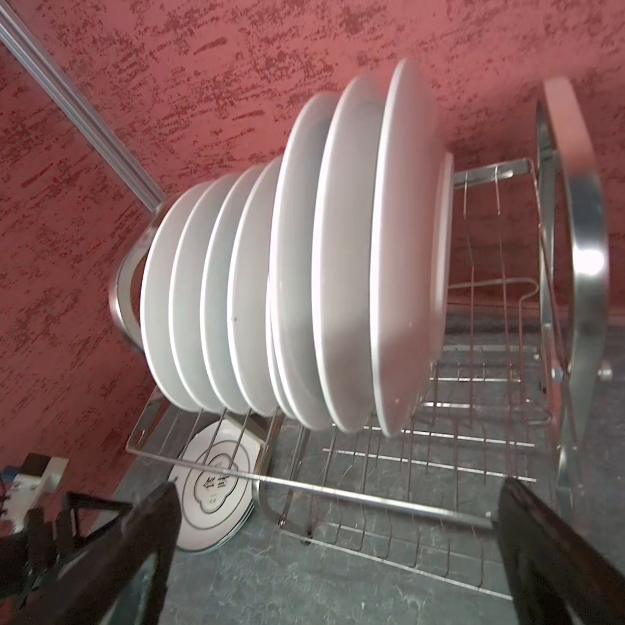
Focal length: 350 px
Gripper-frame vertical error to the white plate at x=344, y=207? 58 mm up
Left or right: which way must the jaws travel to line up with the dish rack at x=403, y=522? right
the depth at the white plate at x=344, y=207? 142 mm
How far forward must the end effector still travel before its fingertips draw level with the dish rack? 233 mm
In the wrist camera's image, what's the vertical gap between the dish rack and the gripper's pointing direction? 355 mm down
